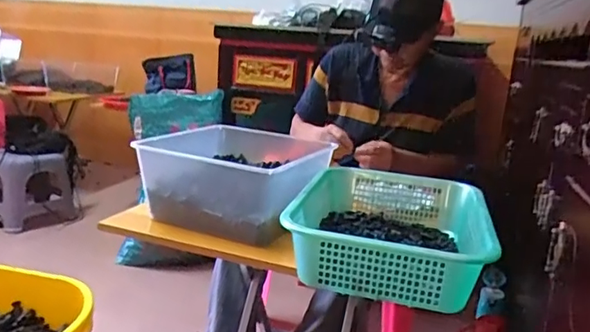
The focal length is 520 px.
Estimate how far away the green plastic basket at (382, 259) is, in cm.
85.6
